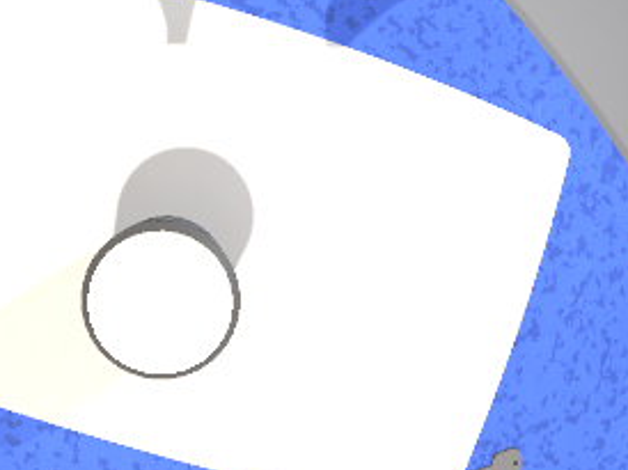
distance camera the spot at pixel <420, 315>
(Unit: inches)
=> 16.9 in.
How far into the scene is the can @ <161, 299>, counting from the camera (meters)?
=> 0.289 m.
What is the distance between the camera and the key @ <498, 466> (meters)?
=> 0.446 m.
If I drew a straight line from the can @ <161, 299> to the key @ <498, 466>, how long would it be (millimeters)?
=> 292 mm.
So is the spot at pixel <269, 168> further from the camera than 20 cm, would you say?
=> Yes.
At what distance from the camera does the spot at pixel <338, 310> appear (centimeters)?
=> 41.9 cm.
